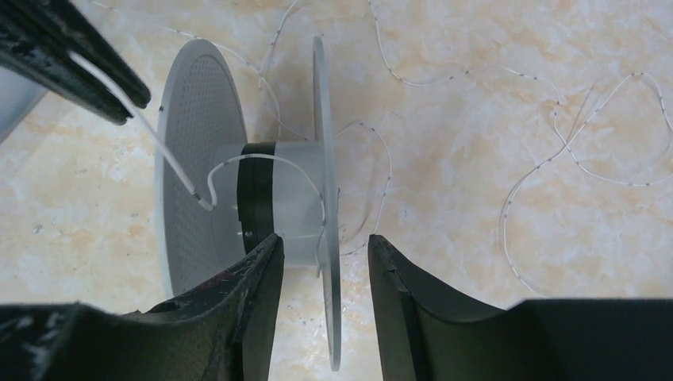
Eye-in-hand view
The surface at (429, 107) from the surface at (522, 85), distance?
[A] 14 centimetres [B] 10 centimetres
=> B
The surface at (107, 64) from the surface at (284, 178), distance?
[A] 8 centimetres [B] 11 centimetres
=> B
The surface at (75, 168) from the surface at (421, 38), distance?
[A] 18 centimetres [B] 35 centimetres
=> B
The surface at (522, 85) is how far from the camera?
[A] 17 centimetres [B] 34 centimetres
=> B
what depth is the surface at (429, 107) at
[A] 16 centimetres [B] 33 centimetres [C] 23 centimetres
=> B
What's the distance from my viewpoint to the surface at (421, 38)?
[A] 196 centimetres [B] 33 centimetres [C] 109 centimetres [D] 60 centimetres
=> B
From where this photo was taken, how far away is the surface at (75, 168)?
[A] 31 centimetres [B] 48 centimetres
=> A
